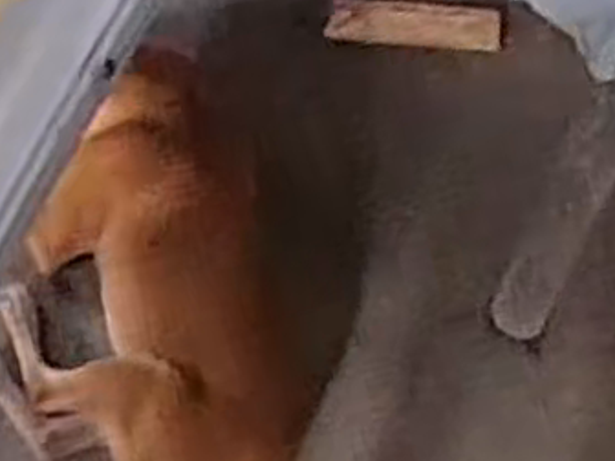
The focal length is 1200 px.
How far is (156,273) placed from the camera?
1.30m

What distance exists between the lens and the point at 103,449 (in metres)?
1.27

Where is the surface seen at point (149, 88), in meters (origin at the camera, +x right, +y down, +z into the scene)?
(-0.173, -0.155, 1.318)

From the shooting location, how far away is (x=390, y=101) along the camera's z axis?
1.48m

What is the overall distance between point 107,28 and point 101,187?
23.45 inches

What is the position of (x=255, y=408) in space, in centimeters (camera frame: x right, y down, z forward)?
(-5.4, 18.6, 124.7)

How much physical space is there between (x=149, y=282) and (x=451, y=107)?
0.45 m

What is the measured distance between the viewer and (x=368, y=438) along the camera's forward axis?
128.6 cm

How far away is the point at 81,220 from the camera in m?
1.30

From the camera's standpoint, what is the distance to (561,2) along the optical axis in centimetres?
94.5

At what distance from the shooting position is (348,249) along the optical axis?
1.36 metres

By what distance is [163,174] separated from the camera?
1.31 m

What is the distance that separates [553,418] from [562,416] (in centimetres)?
1.0

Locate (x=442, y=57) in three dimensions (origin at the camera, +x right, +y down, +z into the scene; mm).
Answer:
(166, -213, 1463)

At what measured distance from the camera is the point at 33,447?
1289mm
